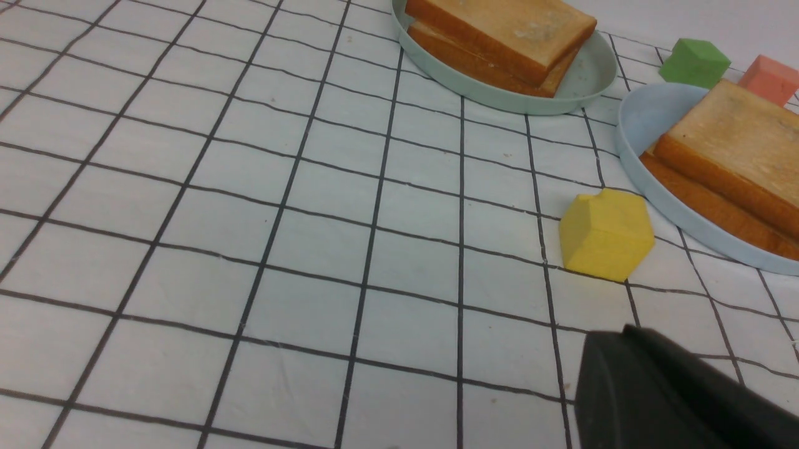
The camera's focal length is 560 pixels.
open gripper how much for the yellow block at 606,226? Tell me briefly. For the yellow block at 606,226, the width is 5.6 cm.
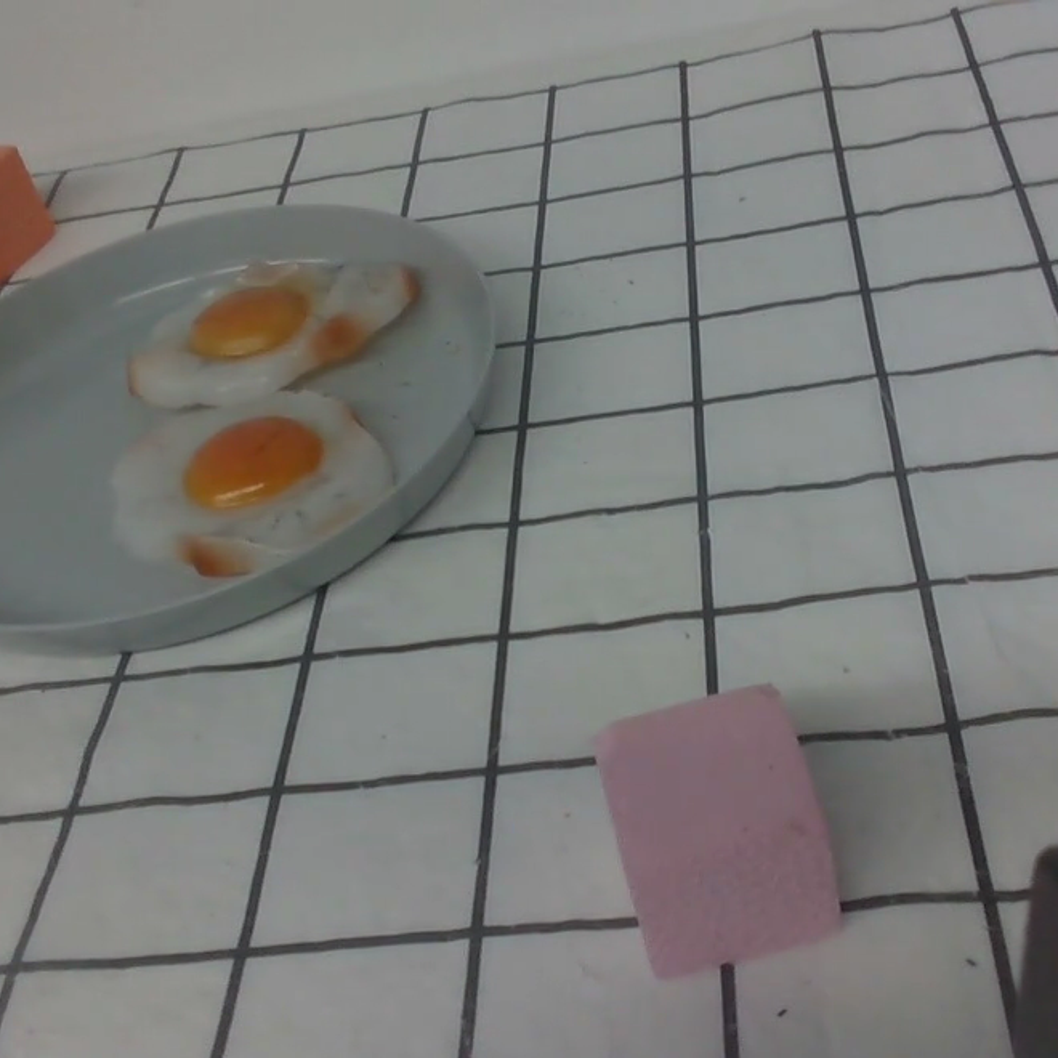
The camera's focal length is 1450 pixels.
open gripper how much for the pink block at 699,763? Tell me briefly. For the pink block at 699,763, the width is 3.4 cm.
